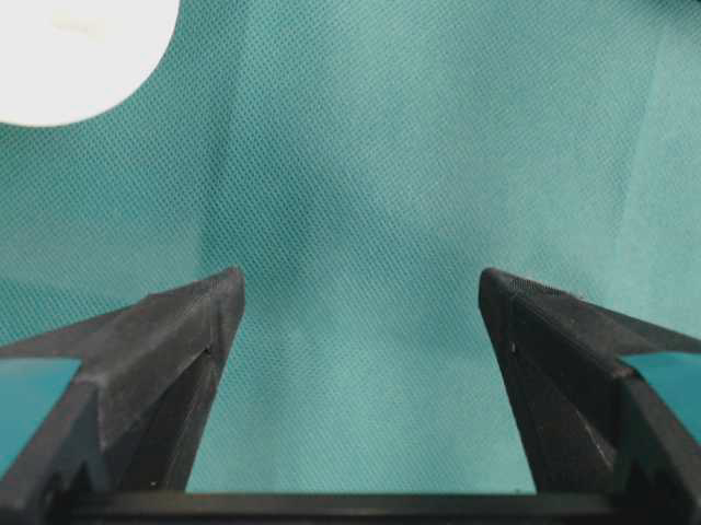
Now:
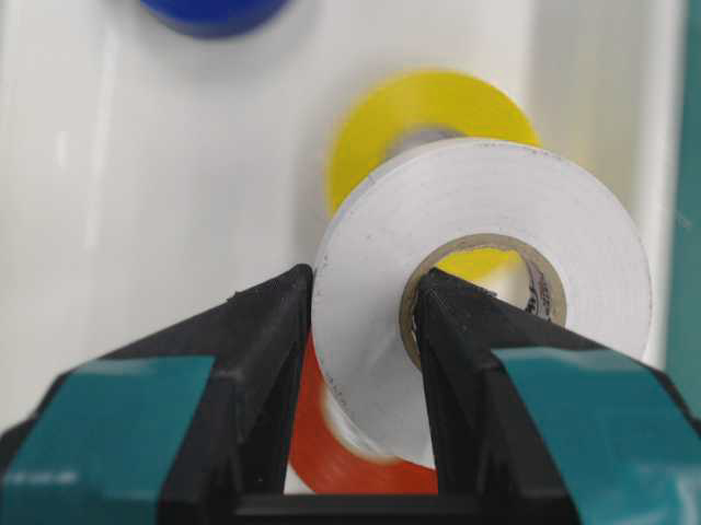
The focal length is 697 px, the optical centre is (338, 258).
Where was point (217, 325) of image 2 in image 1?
on the gripper
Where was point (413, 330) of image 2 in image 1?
moved
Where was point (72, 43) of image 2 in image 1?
out of view
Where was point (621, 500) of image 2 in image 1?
on the gripper
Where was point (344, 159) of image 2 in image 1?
out of view
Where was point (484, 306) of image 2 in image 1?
on the gripper
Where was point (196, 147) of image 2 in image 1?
out of view
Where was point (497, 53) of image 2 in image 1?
out of view
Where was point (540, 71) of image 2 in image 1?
out of view
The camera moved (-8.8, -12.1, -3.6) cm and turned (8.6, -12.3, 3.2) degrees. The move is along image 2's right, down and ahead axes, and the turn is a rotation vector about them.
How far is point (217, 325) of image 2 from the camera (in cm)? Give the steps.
In image 1: it moves with the camera, so can't triangulate
Depth by eye ~ 10.3 cm
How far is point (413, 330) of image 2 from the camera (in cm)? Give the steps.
In image 1: it moved, so can't triangulate
Depth by eye ~ 13.3 cm
